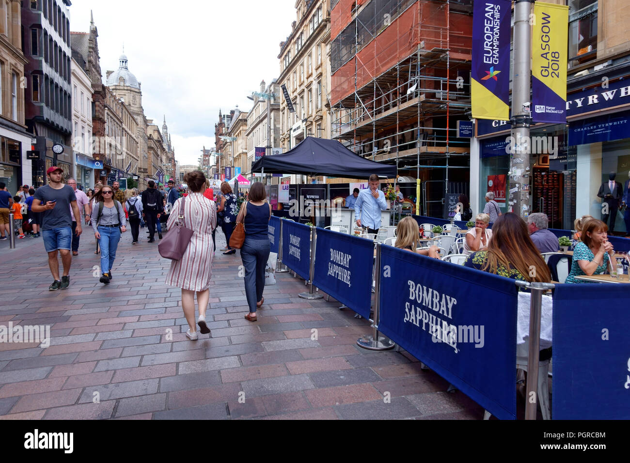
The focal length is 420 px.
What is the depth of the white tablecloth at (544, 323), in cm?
257.2
